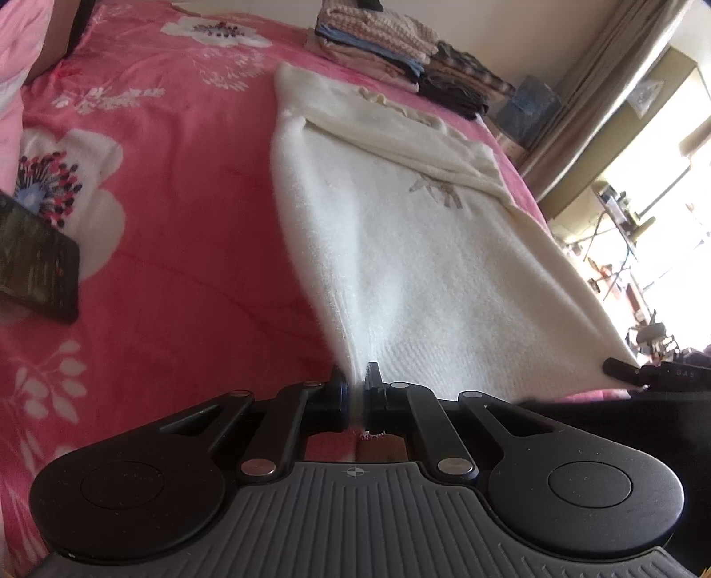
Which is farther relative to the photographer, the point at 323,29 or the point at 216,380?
the point at 323,29

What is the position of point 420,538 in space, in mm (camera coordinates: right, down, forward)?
(10, 40, 43)

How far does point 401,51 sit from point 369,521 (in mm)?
846

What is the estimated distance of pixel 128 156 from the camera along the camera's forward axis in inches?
10.04

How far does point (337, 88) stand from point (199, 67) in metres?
0.23

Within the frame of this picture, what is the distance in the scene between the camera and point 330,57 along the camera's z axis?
24.80 inches

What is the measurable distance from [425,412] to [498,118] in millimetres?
2024

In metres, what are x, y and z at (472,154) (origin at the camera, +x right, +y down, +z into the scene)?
(0.214, -0.257, 0.552)

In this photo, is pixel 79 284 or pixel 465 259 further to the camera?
pixel 465 259

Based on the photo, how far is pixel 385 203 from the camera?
0.35 metres

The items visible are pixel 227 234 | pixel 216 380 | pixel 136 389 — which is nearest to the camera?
pixel 136 389

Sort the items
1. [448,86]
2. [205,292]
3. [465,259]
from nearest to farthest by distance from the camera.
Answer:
[205,292] → [465,259] → [448,86]

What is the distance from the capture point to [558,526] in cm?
4.0

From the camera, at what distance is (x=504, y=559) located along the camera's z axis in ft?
0.12

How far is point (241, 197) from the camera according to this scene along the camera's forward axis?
0.29m

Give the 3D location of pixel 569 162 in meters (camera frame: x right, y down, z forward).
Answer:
(1.185, -0.731, 1.477)

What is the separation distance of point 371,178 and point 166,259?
249 millimetres

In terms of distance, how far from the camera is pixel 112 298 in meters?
0.20

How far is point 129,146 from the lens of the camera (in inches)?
10.25

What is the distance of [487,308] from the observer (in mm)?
305

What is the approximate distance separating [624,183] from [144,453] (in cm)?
252.0

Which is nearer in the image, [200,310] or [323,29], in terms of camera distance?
[200,310]

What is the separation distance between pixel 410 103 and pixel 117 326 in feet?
2.39
